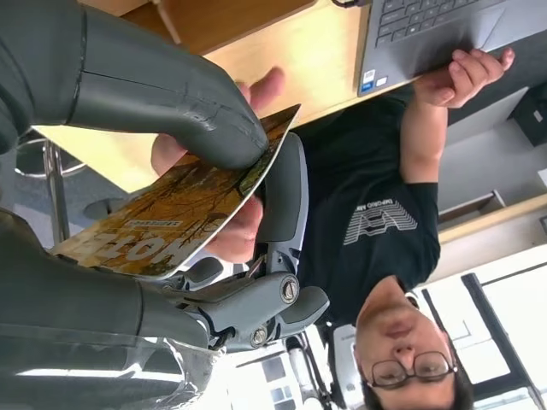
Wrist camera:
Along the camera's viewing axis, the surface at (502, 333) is three hundred seventy-eight centimetres out.
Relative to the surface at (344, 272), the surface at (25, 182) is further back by one hundred four centimetres.
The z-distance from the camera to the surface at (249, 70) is forty-six centimetres.
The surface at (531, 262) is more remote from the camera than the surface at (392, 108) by two hundred eighty-seven centimetres.
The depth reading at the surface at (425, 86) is sixty-one centimetres.
